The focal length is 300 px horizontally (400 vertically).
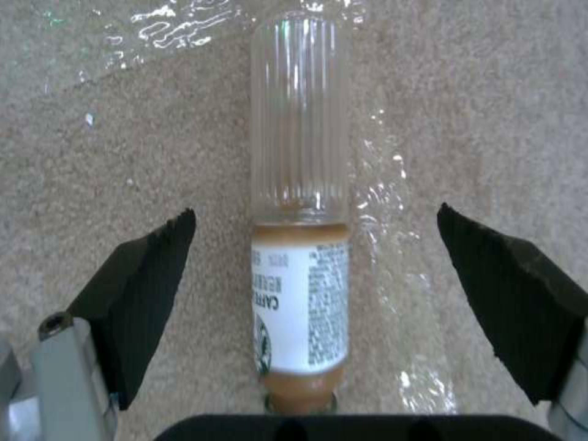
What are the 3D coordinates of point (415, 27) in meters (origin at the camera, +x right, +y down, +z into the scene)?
(0.090, -0.109, 0.221)

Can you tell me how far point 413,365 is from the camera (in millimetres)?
219

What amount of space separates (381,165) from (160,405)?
0.599 feet

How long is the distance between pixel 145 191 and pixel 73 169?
0.121ft

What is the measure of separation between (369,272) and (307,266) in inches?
3.24

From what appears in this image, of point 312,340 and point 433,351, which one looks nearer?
point 312,340

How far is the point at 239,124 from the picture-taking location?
0.610ft

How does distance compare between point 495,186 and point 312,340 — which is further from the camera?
point 495,186

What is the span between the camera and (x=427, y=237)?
0.22 meters

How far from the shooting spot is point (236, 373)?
7.29 inches

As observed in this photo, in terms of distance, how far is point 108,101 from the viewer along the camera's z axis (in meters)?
0.17

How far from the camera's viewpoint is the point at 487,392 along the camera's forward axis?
237 mm

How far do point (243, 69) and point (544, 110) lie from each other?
10.02 inches

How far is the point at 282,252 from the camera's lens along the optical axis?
14.3 centimetres

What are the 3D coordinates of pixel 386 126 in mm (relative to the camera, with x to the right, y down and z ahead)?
(67, -51, 214)

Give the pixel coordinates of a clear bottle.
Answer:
(301, 202)

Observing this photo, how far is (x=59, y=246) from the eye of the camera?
16.1 cm
